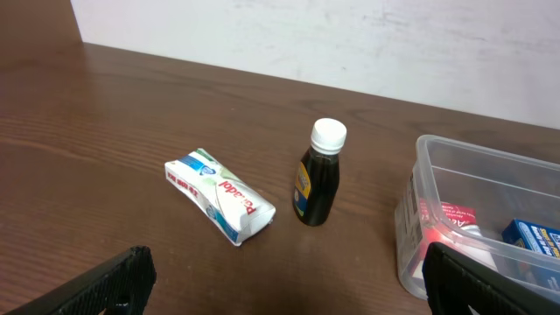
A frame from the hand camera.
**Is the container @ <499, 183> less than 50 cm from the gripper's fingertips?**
yep

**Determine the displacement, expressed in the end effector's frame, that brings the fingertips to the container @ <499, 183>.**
22.2 cm to the right, 7.7 cm down and 17.7 cm forward

